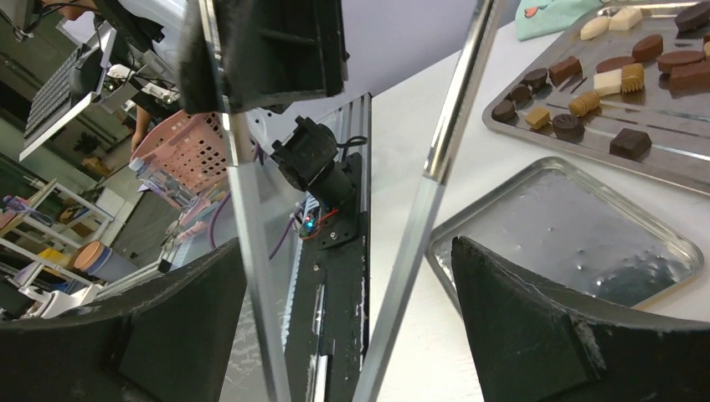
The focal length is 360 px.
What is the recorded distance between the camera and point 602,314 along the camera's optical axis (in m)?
0.070

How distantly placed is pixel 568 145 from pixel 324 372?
37.4cm

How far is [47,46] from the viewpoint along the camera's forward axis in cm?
440.8

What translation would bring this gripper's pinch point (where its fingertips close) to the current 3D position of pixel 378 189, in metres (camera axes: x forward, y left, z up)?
(0.413, -0.040, 0.036)

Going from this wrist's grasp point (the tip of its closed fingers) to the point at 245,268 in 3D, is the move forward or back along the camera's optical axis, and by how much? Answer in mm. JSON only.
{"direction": "back", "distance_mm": 30}

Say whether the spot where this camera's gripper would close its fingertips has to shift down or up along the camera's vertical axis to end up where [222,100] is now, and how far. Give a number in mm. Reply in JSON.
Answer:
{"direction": "up", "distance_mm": 45}

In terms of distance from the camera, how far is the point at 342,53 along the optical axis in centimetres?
16.8

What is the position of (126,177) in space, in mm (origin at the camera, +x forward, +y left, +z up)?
(4616, 2918, 312)

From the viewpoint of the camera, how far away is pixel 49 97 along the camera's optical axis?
76.0 cm

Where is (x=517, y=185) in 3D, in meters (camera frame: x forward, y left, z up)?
(0.418, -0.189, 0.019)

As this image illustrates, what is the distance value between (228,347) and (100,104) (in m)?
0.843

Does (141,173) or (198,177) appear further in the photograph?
(198,177)

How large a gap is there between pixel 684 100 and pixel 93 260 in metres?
3.537

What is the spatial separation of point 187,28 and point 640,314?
0.427 ft

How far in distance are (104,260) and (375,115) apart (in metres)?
3.096

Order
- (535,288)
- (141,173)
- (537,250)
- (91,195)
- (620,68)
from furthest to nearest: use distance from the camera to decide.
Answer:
(91,195)
(141,173)
(620,68)
(537,250)
(535,288)

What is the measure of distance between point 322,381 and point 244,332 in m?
0.173

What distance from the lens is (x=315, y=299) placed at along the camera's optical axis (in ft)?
1.583

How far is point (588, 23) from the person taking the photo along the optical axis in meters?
0.507

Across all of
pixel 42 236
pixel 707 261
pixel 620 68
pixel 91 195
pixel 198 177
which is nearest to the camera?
pixel 707 261

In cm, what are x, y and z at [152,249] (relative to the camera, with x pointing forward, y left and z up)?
(325.7, 181.4, -42.4)

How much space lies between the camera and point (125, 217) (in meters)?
4.293

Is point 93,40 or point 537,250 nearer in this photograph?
point 537,250

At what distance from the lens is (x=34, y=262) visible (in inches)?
129.15

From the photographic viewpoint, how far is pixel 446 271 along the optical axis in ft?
1.322

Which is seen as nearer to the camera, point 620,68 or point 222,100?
point 222,100

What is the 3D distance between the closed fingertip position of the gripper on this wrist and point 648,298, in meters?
0.268
